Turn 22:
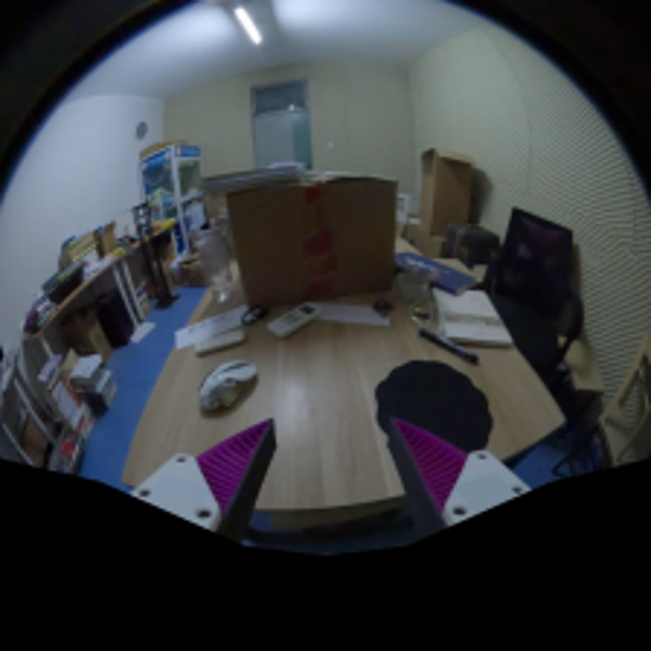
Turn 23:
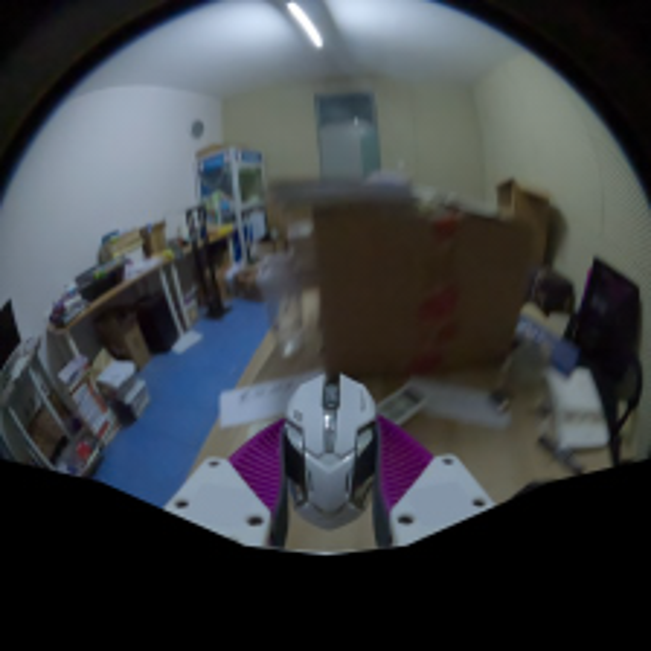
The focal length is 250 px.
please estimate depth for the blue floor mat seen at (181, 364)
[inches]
70.6
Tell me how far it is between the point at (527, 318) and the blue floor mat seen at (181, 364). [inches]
85.5
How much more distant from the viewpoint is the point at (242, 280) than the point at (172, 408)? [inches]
52.3
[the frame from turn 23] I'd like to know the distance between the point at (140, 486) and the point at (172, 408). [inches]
24.8
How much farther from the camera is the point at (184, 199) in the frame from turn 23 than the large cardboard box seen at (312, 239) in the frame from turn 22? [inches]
79.0
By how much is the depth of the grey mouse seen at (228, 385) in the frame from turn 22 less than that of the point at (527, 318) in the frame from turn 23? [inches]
7.6
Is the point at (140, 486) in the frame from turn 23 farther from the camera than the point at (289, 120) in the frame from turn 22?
No
